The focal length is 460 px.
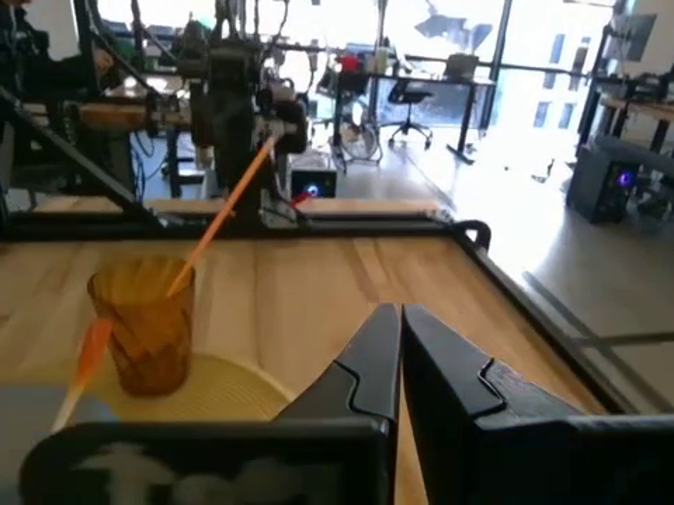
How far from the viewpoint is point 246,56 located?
54.2cm

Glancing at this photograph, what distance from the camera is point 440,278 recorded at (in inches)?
26.99

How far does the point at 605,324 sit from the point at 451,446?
233.4 cm

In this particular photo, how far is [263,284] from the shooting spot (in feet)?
2.11

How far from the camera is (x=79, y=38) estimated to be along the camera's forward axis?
1653 mm

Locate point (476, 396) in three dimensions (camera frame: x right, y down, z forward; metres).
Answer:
(0.020, 0.020, 0.064)

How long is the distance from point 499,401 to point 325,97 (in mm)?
4173

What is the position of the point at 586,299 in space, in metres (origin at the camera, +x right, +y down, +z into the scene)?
(1.245, 0.235, 2.220)

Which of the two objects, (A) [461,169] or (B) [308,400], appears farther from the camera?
(A) [461,169]

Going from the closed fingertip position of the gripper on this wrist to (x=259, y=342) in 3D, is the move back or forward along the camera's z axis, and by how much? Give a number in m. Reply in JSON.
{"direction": "forward", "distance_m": 0.420}

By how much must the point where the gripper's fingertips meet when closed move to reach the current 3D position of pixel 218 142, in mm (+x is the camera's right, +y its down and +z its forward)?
(-149, -141, 413)

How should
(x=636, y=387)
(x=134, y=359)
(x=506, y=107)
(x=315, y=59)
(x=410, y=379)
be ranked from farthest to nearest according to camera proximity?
(x=506, y=107) > (x=315, y=59) > (x=636, y=387) > (x=134, y=359) > (x=410, y=379)

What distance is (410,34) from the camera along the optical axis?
4.21 m

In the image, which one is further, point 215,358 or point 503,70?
point 503,70

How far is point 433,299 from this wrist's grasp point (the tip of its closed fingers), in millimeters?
537

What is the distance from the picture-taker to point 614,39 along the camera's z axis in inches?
132.76

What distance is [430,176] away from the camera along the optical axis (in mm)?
3871

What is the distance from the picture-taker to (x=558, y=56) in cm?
426.4

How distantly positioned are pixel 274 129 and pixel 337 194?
2781 mm

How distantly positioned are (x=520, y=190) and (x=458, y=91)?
50.36 inches

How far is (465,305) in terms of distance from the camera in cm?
62.4

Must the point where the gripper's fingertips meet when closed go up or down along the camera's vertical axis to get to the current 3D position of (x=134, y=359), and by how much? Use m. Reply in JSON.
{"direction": "down", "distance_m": 0.076}

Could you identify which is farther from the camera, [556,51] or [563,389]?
[556,51]

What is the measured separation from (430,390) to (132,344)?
1.242 ft

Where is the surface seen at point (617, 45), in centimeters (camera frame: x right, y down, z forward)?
(213.9, -158.3, 335.3)

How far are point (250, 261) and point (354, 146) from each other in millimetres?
3476

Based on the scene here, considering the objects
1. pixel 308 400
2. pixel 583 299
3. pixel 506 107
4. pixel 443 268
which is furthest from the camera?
pixel 506 107
